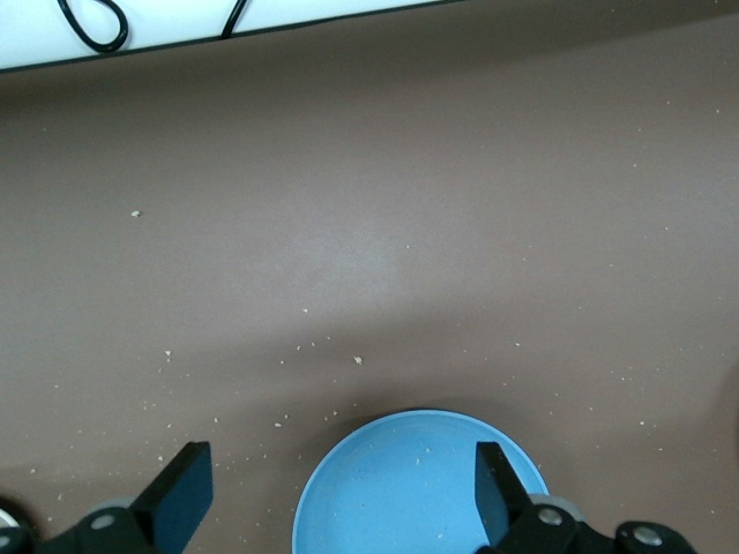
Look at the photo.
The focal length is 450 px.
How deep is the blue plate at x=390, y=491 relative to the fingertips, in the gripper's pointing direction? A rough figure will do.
I'd say 0.18 m.
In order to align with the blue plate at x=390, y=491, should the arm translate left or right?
Hmm, right.
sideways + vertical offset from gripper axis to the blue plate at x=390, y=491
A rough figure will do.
The gripper should go 0.02 m to the right and 0.12 m down.
